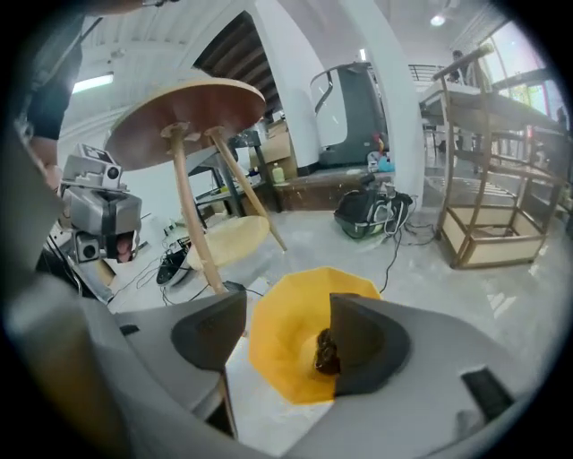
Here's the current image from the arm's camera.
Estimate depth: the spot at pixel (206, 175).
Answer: 2.993 meters
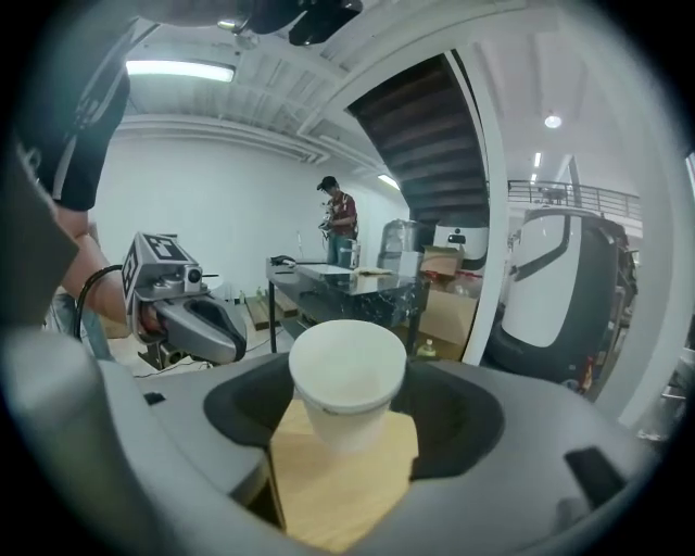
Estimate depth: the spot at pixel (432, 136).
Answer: 1.410 meters
